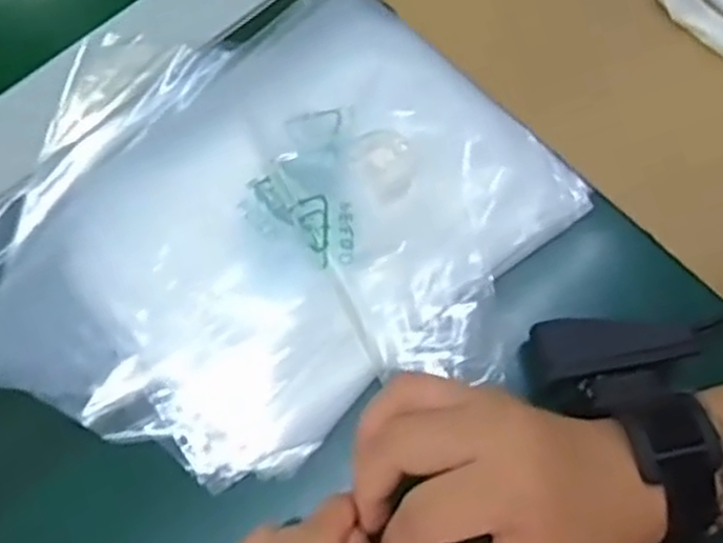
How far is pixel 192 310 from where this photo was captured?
1.260 ft

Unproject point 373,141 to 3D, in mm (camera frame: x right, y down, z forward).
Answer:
(6, -67, 403)

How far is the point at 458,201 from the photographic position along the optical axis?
0.40m

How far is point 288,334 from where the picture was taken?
381mm

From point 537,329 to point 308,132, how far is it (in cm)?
15.4

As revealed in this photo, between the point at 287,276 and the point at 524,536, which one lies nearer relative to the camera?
the point at 524,536

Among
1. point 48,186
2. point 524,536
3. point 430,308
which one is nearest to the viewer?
point 524,536

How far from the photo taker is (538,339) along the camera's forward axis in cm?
36.1

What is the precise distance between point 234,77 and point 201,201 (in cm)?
7.4

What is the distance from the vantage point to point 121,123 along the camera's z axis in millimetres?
419

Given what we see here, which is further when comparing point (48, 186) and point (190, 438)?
point (48, 186)

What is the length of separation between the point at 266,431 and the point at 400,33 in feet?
0.72

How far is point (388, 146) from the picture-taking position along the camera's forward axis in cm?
40.2

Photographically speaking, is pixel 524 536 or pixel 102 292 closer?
pixel 524 536

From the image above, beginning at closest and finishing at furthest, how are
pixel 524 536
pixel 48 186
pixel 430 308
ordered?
pixel 524 536, pixel 430 308, pixel 48 186

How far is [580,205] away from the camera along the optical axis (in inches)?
15.75

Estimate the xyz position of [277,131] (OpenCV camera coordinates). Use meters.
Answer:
(-0.043, -0.074, 0.409)

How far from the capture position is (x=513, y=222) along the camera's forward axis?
0.39 m

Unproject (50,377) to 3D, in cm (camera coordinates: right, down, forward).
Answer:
(-14.4, 4.7, 39.1)

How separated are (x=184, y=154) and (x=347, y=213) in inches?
3.58

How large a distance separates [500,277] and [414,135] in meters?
0.09

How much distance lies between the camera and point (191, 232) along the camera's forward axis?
1.290 feet

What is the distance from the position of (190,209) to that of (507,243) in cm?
15.7
